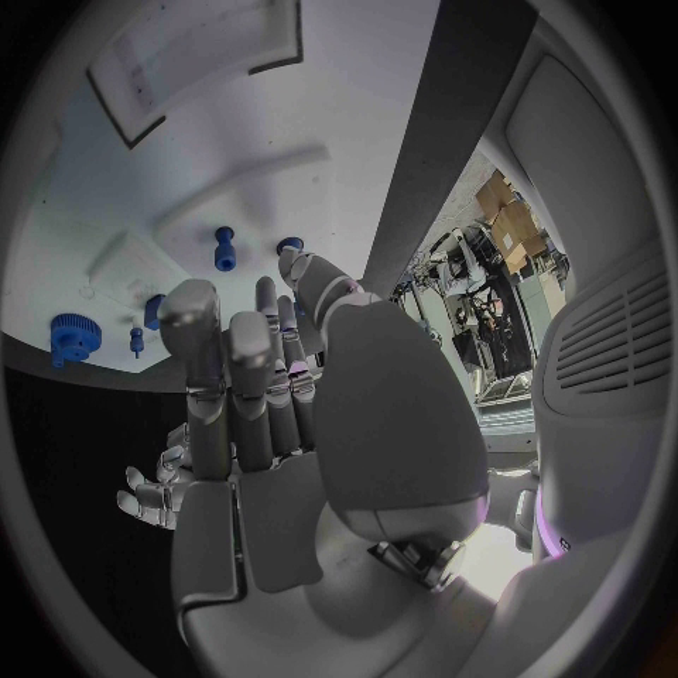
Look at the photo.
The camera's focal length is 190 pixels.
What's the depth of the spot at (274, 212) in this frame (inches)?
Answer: That's 4.1in.
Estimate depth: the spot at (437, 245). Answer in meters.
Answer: I'd say 2.203m.
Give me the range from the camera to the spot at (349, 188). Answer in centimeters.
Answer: Roughly 11.5cm from the viewpoint.
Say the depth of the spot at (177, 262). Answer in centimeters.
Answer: That's 9.9cm.
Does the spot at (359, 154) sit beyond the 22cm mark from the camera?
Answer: No.
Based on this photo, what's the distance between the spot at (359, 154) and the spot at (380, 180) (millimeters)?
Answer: 29mm
